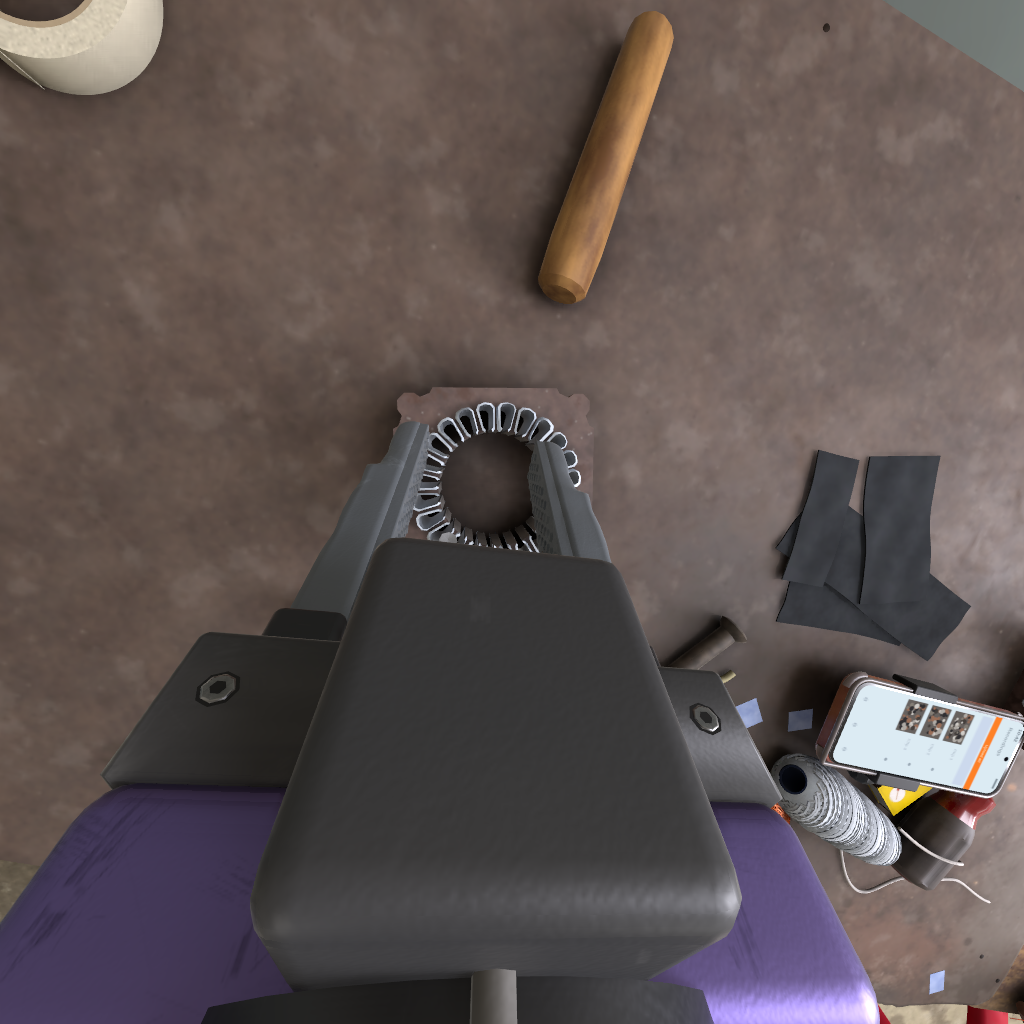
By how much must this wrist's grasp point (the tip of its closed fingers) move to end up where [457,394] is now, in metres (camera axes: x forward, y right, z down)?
(0.065, -0.018, -0.041)

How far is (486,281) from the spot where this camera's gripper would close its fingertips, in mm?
152

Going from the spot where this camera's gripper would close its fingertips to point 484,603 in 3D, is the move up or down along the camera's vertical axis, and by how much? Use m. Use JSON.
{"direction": "down", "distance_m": 0.034}

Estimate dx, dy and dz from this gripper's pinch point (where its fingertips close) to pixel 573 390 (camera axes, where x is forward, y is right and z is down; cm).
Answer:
(11.0, 5.4, -5.7)

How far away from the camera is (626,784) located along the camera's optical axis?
31 mm

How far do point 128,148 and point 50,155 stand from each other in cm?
4.0

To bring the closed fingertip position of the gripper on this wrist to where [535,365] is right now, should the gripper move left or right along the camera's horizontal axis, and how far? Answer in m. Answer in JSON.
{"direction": "right", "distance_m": 0.028}

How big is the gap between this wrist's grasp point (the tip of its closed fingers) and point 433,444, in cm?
11.3

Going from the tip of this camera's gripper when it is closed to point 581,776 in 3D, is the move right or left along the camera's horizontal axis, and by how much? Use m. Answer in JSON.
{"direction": "right", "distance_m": 0.018}

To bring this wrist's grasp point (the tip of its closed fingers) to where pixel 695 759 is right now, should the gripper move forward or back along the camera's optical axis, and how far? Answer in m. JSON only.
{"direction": "back", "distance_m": 0.110}

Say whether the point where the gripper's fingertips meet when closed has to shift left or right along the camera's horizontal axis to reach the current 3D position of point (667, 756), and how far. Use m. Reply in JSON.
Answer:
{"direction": "right", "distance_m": 0.025}

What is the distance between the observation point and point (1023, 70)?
3.149 feet

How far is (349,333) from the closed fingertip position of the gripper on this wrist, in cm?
15.1

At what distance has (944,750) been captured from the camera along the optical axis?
31.6cm

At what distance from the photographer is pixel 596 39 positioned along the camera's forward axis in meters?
0.246

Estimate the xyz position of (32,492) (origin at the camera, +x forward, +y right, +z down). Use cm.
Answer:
(24.8, -28.8, -1.2)

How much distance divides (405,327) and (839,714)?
0.405 m

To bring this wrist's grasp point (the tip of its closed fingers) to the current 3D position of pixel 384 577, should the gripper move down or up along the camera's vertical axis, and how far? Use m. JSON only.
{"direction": "down", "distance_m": 0.031}

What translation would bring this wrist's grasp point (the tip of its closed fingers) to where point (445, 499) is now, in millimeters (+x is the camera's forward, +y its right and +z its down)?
(111, -32, 16)

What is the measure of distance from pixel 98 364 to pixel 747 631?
46.8 centimetres
